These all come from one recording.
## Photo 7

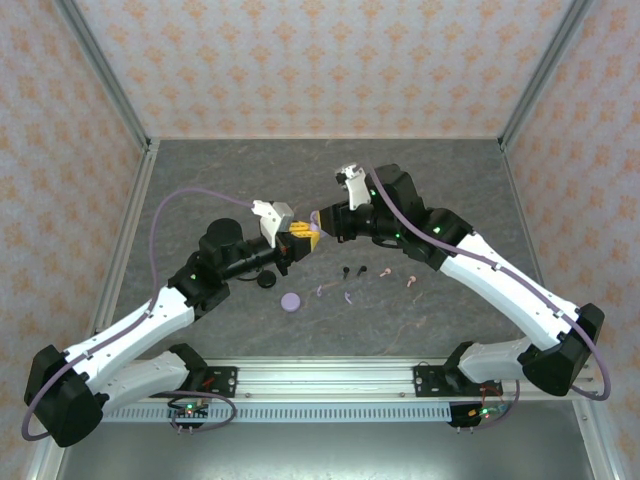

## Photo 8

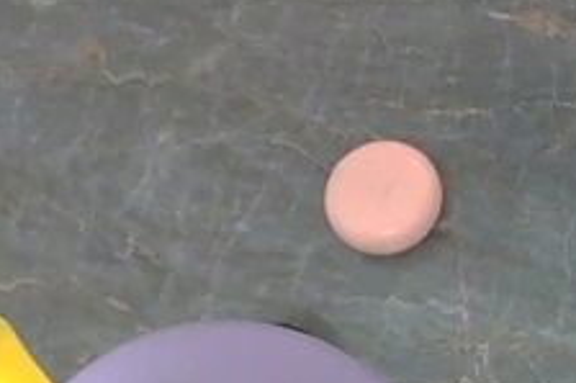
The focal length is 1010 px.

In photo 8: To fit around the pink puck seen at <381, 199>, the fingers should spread 2.0 inches.
